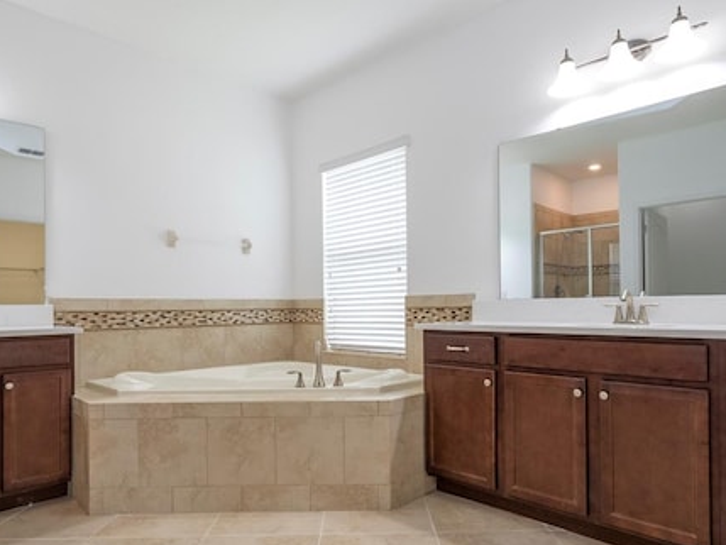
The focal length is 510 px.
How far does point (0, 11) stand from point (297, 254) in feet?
7.74

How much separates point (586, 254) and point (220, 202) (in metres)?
2.55

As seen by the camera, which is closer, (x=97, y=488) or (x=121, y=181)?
(x=97, y=488)

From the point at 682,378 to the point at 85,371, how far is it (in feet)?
10.1

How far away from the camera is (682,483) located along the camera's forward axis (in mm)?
1824

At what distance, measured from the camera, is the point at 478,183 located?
311cm

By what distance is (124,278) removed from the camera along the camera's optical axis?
130 inches

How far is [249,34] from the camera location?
3308 mm

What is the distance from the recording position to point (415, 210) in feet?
11.3

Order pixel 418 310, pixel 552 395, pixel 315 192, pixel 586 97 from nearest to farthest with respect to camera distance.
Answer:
pixel 552 395, pixel 586 97, pixel 418 310, pixel 315 192

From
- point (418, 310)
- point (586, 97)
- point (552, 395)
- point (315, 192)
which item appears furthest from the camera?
point (315, 192)

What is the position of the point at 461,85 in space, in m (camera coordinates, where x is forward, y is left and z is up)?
(3.22, -0.60, 1.14)

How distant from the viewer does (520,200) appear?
9.52 ft

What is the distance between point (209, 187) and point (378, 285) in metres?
1.43

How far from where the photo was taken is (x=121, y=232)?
131 inches

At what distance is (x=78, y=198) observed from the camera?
10.4 feet

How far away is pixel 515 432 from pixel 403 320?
4.24 ft

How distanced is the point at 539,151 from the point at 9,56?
9.88 ft

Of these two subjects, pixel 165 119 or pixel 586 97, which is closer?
pixel 586 97

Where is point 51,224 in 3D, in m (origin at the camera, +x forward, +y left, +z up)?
(3.04, 1.84, 0.28)

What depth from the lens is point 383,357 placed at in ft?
11.6

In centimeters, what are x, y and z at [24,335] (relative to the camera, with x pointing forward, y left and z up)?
(253, 168, -32)
